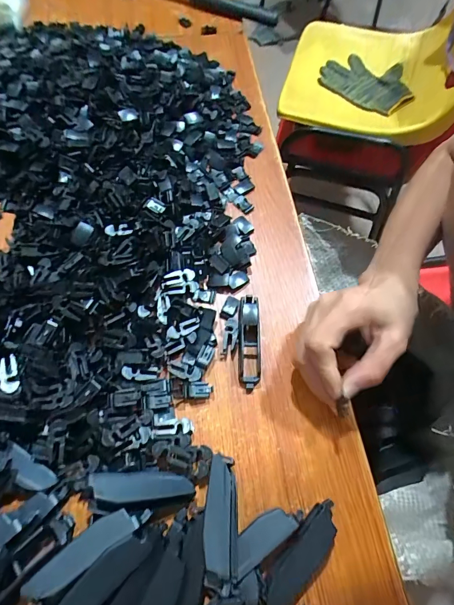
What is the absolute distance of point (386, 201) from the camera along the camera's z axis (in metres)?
0.776

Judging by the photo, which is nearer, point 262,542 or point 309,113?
point 262,542

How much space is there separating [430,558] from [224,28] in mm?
632

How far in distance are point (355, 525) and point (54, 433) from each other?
21.3 centimetres

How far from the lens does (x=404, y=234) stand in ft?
1.023

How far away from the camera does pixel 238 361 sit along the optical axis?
10.90 inches

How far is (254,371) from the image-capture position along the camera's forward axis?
27.4 cm

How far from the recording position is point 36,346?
247mm

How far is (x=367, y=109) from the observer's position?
0.742 meters

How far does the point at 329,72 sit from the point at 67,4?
1.838 feet

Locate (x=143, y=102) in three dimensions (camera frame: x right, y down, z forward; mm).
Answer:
(-87, -209, 354)

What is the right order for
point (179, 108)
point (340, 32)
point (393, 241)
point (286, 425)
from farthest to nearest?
point (340, 32) → point (179, 108) → point (393, 241) → point (286, 425)

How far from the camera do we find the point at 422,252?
0.298 metres

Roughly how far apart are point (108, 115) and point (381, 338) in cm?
32.6

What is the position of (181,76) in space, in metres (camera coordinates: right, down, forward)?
(-0.052, -0.260, 0.390)

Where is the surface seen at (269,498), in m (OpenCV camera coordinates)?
(0.030, 0.138, 0.239)

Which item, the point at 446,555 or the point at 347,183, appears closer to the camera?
the point at 446,555

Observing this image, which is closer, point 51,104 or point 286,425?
point 286,425

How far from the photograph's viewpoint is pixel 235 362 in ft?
0.907

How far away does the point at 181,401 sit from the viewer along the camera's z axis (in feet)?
0.858

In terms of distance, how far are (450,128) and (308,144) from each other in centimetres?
26.8

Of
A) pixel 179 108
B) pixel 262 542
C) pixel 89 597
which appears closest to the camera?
pixel 89 597
